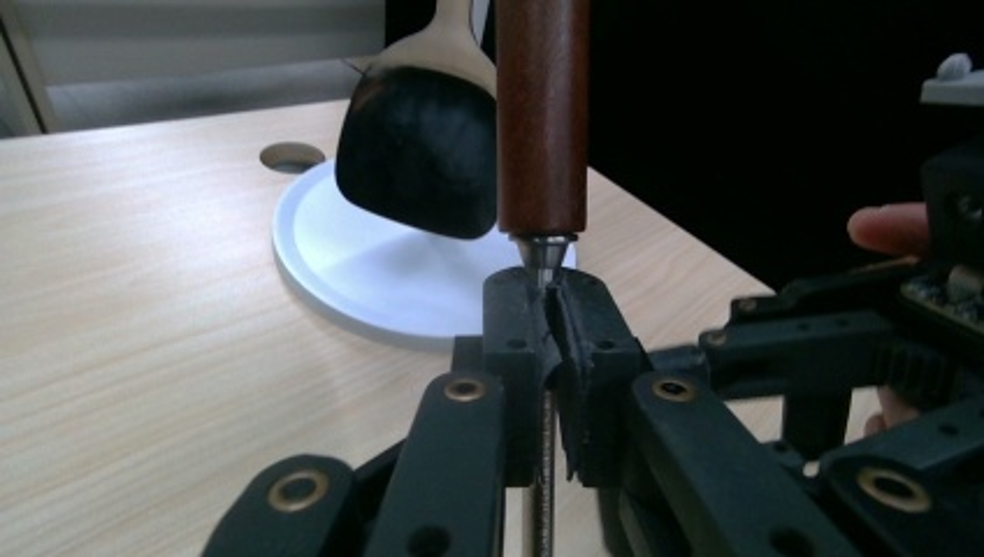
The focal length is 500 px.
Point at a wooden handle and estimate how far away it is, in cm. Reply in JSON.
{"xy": [541, 29], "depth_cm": 9.9}
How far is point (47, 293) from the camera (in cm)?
25.8
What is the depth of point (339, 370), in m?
0.26
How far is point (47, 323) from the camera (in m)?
0.24
